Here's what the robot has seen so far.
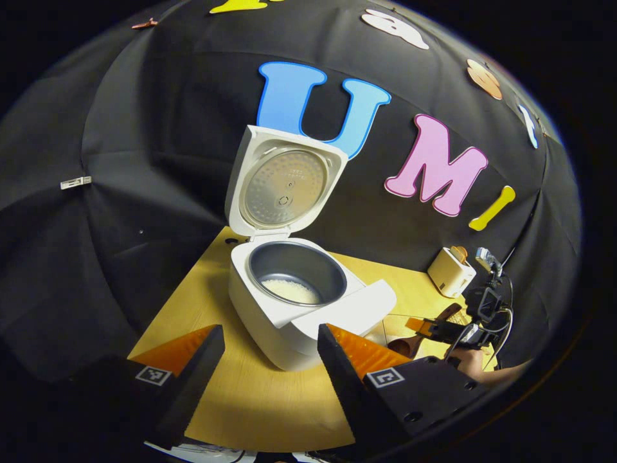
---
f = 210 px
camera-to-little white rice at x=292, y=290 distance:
475 mm
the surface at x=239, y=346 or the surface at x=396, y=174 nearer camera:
the surface at x=239, y=346
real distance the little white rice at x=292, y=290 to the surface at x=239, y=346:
197 mm
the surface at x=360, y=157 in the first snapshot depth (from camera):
508 mm
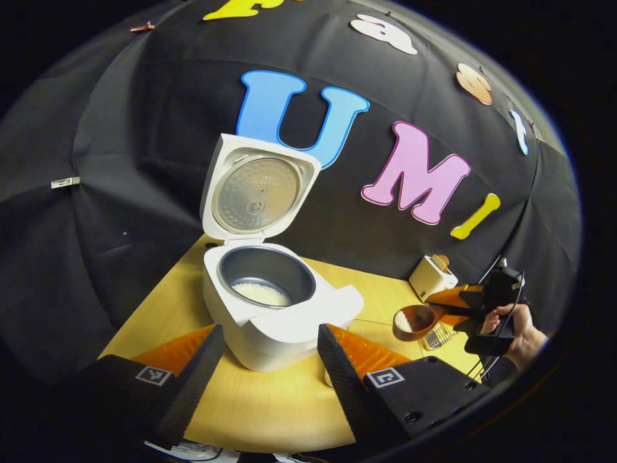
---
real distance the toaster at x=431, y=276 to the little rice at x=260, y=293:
707 mm
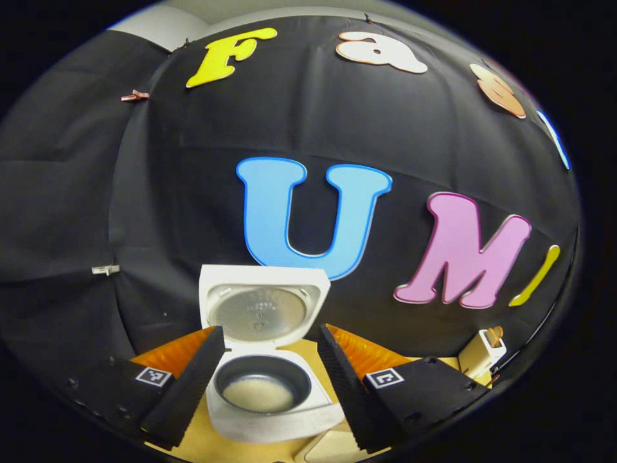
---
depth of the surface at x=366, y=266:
441 mm
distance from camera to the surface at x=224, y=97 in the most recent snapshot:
380 mm
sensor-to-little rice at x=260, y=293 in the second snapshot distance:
470 mm
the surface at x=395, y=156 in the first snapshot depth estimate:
504 mm
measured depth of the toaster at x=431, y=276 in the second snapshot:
751 mm
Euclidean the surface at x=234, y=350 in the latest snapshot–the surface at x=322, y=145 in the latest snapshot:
533 mm
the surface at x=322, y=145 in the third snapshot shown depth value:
381 mm
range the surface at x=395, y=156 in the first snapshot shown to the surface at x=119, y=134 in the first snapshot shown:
780 mm
